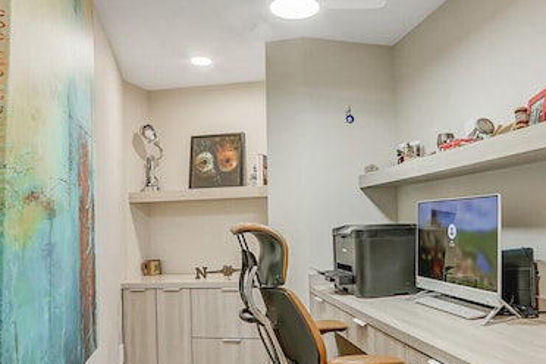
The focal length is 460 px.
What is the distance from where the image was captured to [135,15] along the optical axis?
3076mm

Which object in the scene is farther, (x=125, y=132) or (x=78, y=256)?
(x=125, y=132)

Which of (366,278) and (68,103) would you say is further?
(366,278)

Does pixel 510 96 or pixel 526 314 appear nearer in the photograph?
pixel 526 314

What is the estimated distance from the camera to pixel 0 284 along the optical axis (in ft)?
3.79

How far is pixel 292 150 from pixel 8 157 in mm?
2348

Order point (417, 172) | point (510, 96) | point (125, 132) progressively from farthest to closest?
1. point (125, 132)
2. point (417, 172)
3. point (510, 96)

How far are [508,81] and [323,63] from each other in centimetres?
155

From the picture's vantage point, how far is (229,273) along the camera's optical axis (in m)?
4.15

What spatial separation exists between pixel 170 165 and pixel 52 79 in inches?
119

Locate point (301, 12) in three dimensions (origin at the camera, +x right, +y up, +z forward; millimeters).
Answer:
(164, 895, 2459)

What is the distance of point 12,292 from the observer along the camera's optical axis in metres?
1.23

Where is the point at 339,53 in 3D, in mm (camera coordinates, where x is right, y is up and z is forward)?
(519, 971, 3468)

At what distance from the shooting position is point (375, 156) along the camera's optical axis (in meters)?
3.44

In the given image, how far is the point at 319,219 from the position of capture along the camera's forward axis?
334cm

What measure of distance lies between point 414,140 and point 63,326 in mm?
2385

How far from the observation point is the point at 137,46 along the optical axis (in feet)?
11.8

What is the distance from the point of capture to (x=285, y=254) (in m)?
1.84

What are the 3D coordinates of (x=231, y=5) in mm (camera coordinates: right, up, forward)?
(-234, 1067, 2881)

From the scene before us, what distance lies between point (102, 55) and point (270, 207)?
1491 millimetres

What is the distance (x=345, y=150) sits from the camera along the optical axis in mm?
3412

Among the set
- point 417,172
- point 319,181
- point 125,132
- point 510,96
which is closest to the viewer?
point 510,96

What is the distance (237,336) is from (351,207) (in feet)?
4.42
